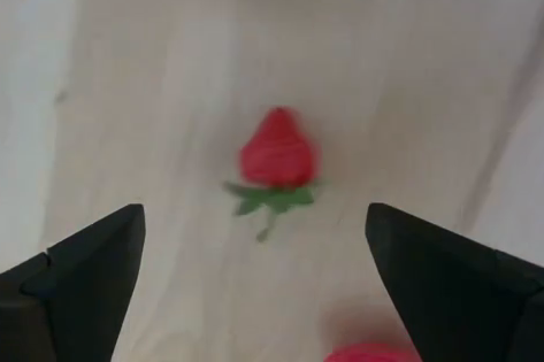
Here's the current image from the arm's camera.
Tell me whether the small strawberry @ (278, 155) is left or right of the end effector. right
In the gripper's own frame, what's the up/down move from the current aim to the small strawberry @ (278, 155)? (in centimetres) 0.4 up
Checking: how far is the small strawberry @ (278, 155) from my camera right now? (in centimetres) 15.4
